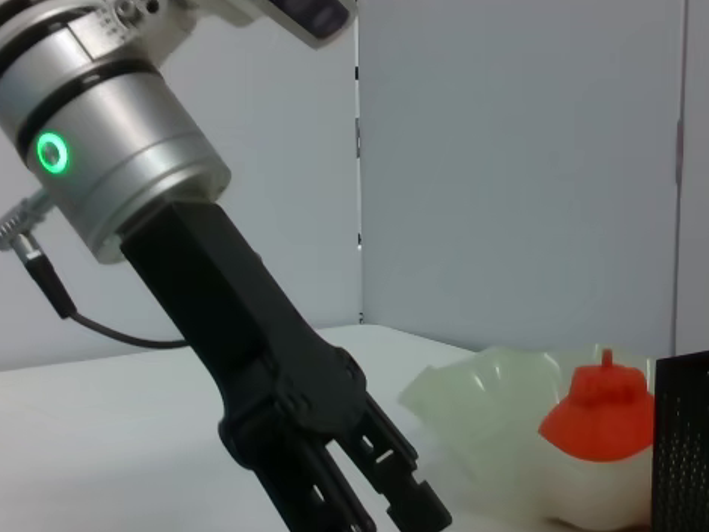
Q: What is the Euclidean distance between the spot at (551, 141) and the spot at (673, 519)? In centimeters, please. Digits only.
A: 48.6
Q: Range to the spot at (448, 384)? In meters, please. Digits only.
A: 0.565
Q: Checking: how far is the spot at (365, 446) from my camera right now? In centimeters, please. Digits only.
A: 34.5
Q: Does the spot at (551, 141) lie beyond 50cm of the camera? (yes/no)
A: Yes
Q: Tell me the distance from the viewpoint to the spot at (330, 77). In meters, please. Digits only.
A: 0.981
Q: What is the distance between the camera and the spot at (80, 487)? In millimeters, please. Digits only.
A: 543
